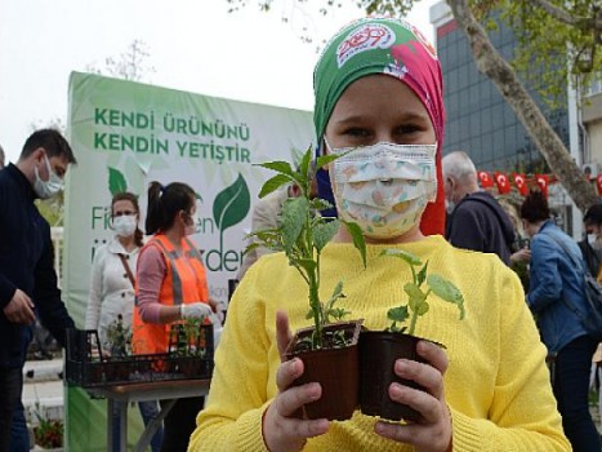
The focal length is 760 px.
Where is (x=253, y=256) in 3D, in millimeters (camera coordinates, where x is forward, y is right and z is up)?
(5489, -341, -217)

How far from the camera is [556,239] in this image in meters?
5.15

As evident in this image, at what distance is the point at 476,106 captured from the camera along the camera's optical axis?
47.0m

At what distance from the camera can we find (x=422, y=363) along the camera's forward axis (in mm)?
1131

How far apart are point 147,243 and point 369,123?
3562 millimetres

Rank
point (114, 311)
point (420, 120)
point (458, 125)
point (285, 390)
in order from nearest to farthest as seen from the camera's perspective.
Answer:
1. point (285, 390)
2. point (420, 120)
3. point (114, 311)
4. point (458, 125)

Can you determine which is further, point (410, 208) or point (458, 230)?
point (458, 230)

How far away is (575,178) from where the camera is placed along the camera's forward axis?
1078cm

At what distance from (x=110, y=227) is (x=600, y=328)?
3.70 meters

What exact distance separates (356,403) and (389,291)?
0.36m

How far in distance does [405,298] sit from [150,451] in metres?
5.97

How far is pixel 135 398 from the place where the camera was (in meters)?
4.06

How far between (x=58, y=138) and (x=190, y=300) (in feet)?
4.22

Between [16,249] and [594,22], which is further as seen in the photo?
[594,22]

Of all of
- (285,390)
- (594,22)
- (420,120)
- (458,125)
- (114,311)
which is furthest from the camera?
(458,125)

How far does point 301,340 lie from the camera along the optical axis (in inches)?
47.2

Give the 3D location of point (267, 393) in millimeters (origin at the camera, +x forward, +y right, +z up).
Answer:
(1461, -64, -319)

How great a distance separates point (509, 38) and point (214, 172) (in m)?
37.9

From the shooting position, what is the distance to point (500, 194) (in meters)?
18.0

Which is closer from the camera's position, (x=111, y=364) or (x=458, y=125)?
(x=111, y=364)

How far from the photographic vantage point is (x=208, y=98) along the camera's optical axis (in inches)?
267

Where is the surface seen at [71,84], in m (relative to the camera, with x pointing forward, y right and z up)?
(5.93, -1.76, 1.08)

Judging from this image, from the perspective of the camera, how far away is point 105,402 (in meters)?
6.17
